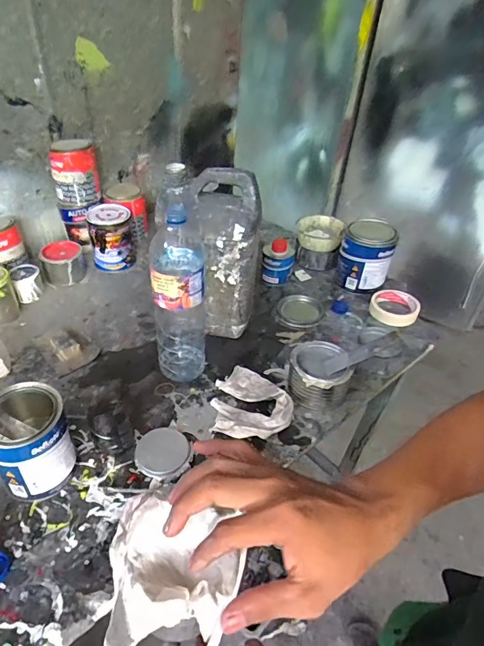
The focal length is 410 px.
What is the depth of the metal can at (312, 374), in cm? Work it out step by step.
Endpoints: (322, 341), (322, 412)
True size ≈ 12.2 cm
Size in the image = 412 - 341 = 71 px
Distance from the camera = focal length * true size / size in the image = 410 * 12.2 / 71 = 70.5 cm
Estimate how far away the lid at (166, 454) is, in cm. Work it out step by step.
Endpoints: (133, 454), (192, 454)
True size ≈ 9.0 cm
Size in the image = 192 - 133 = 59 px
Distance from the camera = focal length * true size / size in the image = 410 * 9.0 / 59 = 62.5 cm
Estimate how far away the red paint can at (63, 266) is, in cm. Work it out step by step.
Endpoints: (40, 263), (86, 263)
True size ≈ 11.0 cm
Size in the image = 86 - 40 = 46 px
Distance from the camera = focal length * true size / size in the image = 410 * 11.0 / 46 = 98.0 cm
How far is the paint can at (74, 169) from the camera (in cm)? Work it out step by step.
Endpoints: (74, 139), (74, 207)
True size ≈ 17.1 cm
Size in the image = 207 - 139 = 68 px
Distance from the camera = focal length * true size / size in the image = 410 * 17.1 / 68 = 103.1 cm
